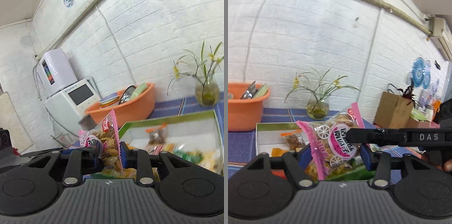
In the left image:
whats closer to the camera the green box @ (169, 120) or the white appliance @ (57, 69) The green box.
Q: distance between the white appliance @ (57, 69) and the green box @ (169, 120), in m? 0.700 m.
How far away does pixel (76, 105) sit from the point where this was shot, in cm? 73.3 cm.
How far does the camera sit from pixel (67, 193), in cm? 4.5 cm.
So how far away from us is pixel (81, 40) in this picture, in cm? 72.5 cm.
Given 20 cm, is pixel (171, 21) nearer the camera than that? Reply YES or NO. NO.
